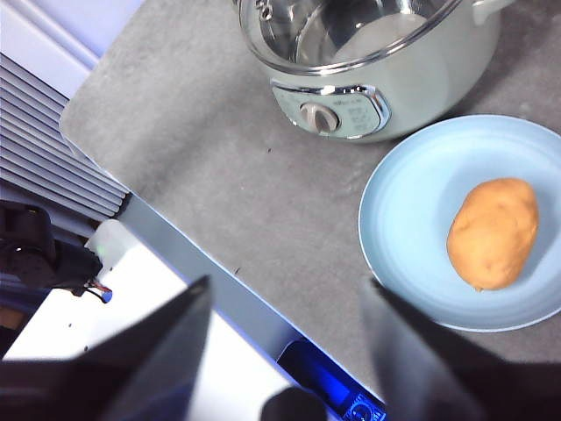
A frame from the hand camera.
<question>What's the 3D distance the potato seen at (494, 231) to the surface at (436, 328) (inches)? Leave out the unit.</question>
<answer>9.6</answer>
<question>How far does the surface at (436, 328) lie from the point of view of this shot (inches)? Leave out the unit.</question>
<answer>3.7</answer>
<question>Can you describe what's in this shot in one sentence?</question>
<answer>A wrist-camera view looks down on a grey surface holding a light blue plate with a lumpy orange-brown item on it, next to a pale electric pot with a glass lid, with blurry gripper fingers at the bottom.</answer>
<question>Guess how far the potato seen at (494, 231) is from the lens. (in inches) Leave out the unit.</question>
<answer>12.0</answer>
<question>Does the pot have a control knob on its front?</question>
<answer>Yes, a round one.</answer>
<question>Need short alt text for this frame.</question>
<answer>Electric pot and blue plate on grey tabletop</answer>
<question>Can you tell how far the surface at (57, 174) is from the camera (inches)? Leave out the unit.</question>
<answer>57.4</answer>
